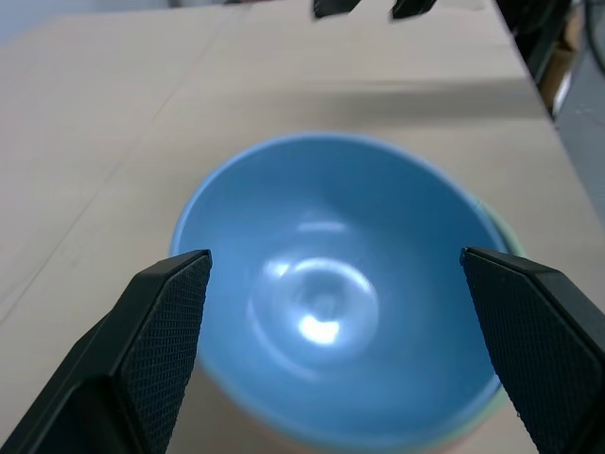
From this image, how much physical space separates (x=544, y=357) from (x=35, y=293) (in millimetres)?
317

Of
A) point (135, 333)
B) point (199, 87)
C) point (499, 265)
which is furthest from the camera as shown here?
point (199, 87)

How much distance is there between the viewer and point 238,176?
181 millimetres

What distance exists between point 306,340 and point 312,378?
0.02 meters

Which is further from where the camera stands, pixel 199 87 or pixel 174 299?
pixel 199 87

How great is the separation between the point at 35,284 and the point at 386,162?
27.1 cm

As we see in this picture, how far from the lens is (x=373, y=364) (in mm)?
170

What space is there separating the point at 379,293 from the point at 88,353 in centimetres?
15.6

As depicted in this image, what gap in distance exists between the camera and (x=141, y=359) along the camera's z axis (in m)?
0.06

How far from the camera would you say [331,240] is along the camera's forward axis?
208mm

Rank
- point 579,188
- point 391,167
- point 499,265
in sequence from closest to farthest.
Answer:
1. point 499,265
2. point 391,167
3. point 579,188

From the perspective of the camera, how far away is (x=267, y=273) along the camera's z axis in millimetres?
198

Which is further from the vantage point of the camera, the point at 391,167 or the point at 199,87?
the point at 199,87

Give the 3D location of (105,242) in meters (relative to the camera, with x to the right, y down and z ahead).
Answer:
(-0.158, 0.011, 0.296)

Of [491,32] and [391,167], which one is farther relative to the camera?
[491,32]

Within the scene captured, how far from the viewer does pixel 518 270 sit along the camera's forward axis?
0.08 m

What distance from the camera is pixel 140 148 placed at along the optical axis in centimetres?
38.2

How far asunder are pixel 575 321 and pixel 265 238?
0.15 m

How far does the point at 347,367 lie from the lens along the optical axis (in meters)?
0.17

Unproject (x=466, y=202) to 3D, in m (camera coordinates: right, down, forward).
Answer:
(0.071, -0.011, 0.161)

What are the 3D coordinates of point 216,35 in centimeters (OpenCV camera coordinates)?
(-13.2, -29.7, 56.6)

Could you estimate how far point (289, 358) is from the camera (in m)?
0.18
